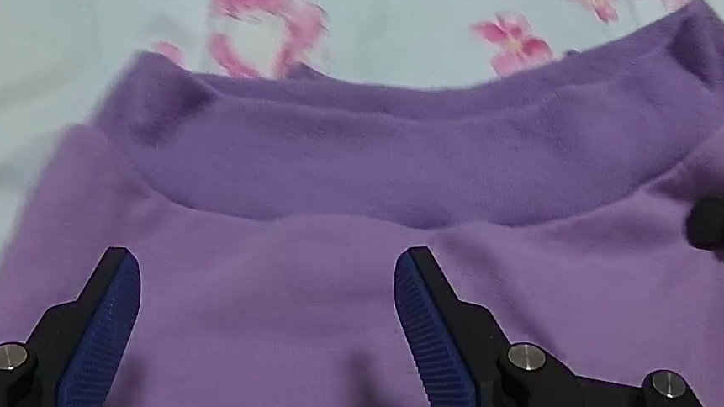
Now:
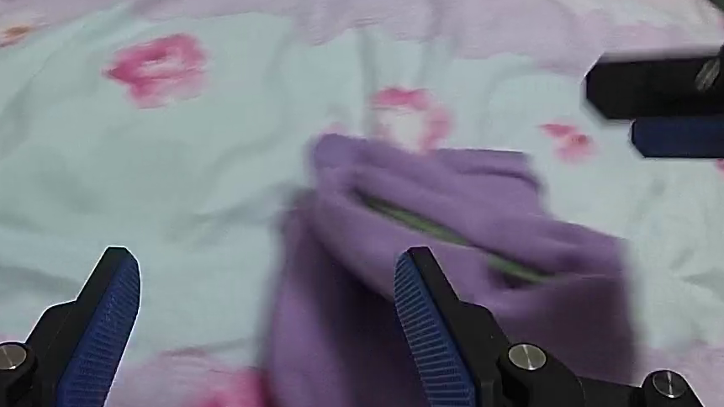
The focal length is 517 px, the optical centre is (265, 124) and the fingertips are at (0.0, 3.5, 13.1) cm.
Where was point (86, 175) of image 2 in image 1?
out of view
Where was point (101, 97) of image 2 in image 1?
out of view
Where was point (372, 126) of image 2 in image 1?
[210, 41]
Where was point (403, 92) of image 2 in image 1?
out of view
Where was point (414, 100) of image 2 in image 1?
[270, 1]
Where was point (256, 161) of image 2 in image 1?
[38, 104]
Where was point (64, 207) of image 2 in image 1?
out of view
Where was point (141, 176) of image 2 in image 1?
out of view
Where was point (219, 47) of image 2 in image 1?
out of view
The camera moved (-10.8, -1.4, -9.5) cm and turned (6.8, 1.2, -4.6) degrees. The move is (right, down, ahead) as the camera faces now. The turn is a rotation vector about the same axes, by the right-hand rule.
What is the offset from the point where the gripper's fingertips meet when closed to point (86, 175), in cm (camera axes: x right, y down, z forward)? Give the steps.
In image 1: out of view, so can't triangulate
Depth by eye ≈ 28.2 cm
Right of the camera ≈ -10.3 cm
Down from the camera ≈ 2.9 cm
From the fingertips = (right, down, depth) − fingertips = (-10.3, 2.9, 28.2) − (0.0, 3.5, 13.1) = (-10.3, -0.6, 15.1) cm
If I closed now, would that point be between the fingertips? no
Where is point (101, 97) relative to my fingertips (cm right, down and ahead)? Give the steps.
In image 1: out of view, so can't triangulate
Depth by eye ≈ 31.1 cm
Right of the camera ≈ -10.3 cm
Down from the camera ≈ -1.7 cm
From the fingertips = (right, down, depth) − fingertips = (-10.3, -1.7, 31.1) − (0.0, 3.5, 13.1) = (-10.3, -5.2, 18.0) cm
If I closed now, would that point be between the fingertips? no
